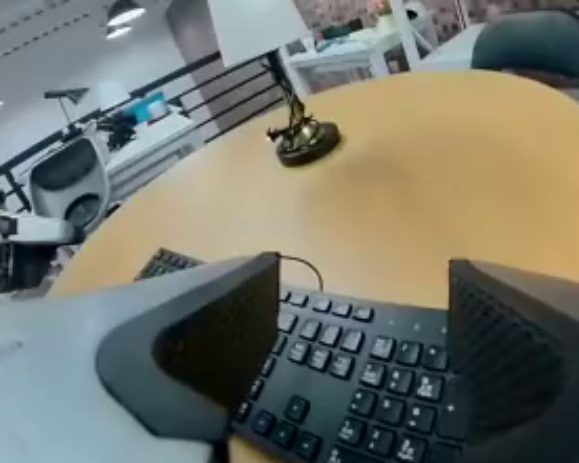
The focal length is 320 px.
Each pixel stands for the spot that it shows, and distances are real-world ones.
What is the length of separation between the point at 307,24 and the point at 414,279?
9.635ft

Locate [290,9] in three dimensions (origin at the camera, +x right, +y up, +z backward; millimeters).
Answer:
(-13, 348, -426)

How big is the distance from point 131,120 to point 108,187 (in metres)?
0.655

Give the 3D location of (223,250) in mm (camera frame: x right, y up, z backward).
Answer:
(-92, -28, -473)

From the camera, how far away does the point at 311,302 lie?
0.290 metres

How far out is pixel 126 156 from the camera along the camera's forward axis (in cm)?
130.2

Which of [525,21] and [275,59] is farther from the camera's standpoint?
[525,21]

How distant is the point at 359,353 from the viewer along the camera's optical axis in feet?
0.772

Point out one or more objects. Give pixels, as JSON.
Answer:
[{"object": "keyboard", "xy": [349, 399]}]

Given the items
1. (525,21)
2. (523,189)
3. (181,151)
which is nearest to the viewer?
(523,189)

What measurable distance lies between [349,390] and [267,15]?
476mm

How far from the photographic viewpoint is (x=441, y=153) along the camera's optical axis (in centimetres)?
39.1

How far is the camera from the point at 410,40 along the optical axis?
3.610ft

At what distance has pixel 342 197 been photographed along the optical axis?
42.9 centimetres

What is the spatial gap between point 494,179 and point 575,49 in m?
0.622

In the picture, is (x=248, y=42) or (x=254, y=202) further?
(x=254, y=202)

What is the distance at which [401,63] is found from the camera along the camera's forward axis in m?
1.930

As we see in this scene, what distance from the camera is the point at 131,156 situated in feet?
4.169
